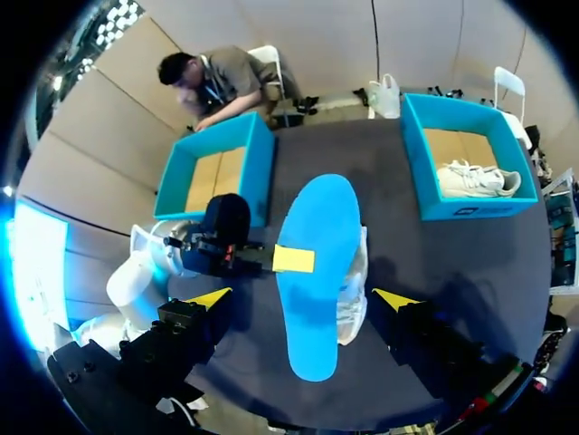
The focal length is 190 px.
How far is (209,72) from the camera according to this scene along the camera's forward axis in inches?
27.91

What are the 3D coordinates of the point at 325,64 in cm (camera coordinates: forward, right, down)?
(112.0, 18.0, -125.1)

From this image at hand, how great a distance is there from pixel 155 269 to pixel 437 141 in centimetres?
75.5

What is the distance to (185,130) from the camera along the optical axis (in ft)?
6.556

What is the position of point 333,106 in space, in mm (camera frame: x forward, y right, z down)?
(1530, 288, -1086)

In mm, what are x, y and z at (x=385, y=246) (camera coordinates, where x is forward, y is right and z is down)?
(422, 199, 55)

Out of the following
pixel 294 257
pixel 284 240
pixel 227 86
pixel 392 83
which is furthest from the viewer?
pixel 392 83

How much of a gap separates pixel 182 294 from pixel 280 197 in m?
0.495

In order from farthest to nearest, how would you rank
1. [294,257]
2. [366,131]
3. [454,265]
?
[366,131] → [454,265] → [294,257]

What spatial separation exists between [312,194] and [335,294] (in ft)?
0.383

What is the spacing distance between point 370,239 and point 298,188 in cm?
23.6

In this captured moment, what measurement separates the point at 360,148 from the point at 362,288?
1.254 ft

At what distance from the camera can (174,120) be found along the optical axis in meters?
1.754

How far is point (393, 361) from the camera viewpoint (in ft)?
1.119

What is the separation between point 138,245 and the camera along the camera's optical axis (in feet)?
0.798

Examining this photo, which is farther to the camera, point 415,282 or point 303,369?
point 415,282

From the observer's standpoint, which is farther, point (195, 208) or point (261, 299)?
point (195, 208)

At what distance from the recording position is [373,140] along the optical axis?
0.495 m

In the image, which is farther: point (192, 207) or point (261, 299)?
point (192, 207)

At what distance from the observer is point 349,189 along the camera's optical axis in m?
0.213

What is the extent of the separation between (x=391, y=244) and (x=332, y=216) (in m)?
0.286

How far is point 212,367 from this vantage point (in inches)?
17.86

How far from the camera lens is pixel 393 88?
1124 mm
